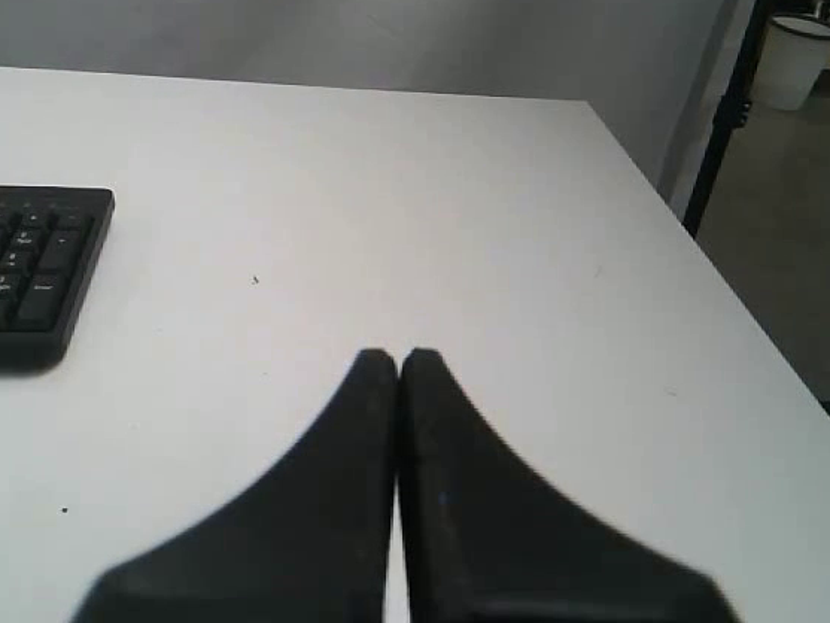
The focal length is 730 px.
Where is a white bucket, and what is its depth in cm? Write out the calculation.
Location: (806, 57)
Endpoints: (783, 109), (808, 16)
Size in the image = sqrt((808 - 783)^2 + (109 - 16)^2) = 96 px
Actual size ≈ 41.5 cm
Distance = focal length * actual size / size in the image = 730 * 41.5 / 96 = 315.6 cm
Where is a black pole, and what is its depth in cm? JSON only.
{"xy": [741, 76], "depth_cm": 93.1}
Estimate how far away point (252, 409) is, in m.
0.35
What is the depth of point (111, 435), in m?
0.33
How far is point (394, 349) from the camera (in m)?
0.39
